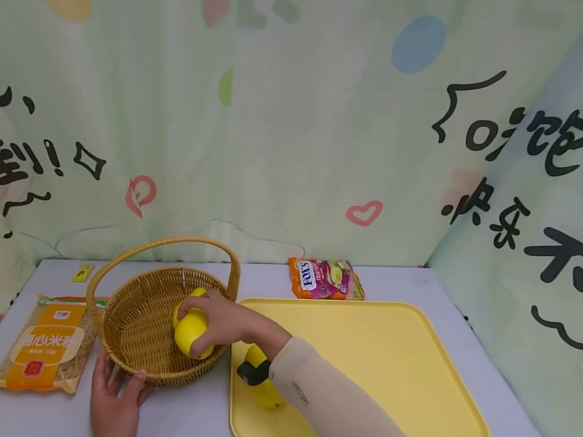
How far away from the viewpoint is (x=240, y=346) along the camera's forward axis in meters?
0.619

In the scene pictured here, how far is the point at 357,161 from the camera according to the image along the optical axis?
0.678 metres

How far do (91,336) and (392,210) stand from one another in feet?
2.320

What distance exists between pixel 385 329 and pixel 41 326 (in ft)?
2.254

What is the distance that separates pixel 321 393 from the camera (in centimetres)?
41.3

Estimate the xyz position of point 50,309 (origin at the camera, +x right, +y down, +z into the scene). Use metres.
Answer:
(-0.486, 0.205, 0.568)

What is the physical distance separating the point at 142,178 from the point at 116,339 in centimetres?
36.6

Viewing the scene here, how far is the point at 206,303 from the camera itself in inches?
20.40

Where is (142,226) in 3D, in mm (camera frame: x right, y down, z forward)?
(-341, 19, 684)

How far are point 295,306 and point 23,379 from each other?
51.7 cm

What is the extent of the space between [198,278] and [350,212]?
382mm

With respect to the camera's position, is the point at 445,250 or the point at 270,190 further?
the point at 445,250

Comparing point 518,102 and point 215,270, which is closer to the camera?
point 518,102

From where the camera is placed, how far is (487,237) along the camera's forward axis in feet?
2.512

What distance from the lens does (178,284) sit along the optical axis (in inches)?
26.56

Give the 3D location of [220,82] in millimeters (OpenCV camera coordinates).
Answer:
(-117, -251, 516)

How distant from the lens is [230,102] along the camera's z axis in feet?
1.786

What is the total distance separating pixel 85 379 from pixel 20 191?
1.445ft

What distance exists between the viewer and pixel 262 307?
66.4 cm

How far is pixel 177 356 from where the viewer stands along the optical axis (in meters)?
0.571
